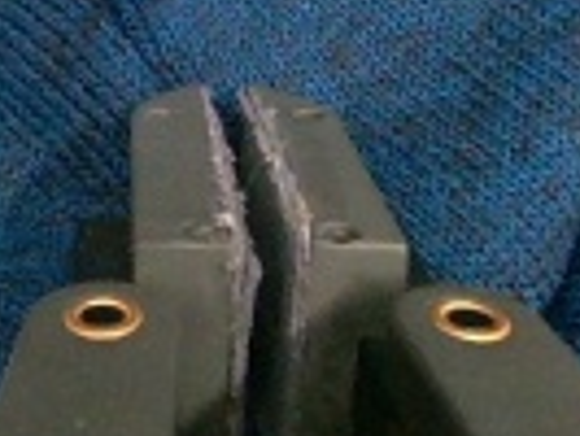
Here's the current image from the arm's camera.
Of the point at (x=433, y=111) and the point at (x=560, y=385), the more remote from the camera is the point at (x=433, y=111).
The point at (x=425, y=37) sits 11.3 centimeters from the camera.
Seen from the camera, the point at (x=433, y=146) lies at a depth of 10.5 centimeters.
